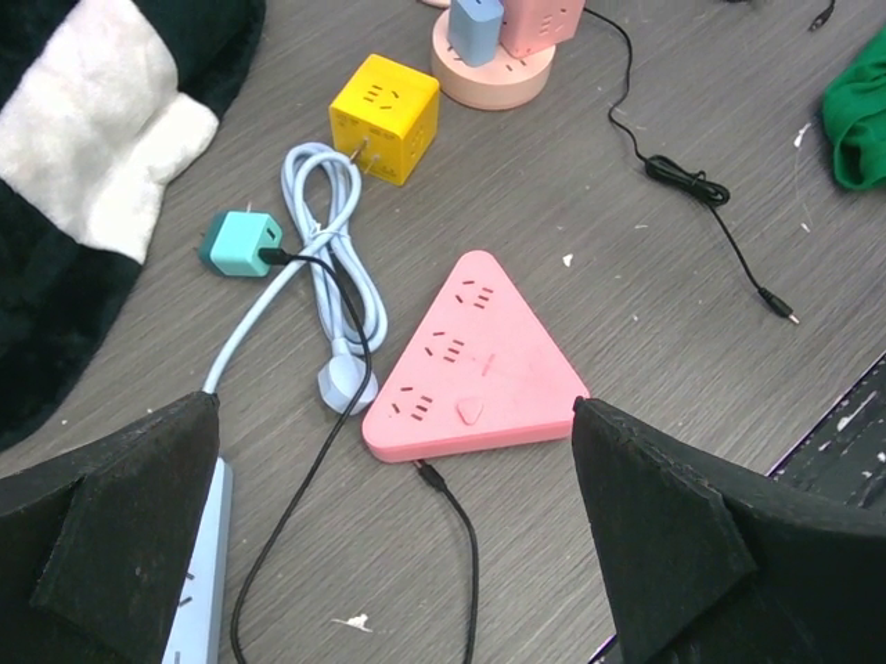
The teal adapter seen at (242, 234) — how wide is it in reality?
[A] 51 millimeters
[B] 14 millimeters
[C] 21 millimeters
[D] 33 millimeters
[A]
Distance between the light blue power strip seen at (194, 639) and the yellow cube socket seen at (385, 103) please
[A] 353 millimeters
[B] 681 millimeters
[A]
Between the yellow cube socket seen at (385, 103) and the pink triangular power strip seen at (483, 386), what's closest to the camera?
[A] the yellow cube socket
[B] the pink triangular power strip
[B]
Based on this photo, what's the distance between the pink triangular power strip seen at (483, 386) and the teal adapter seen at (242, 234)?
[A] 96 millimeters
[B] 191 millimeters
[B]
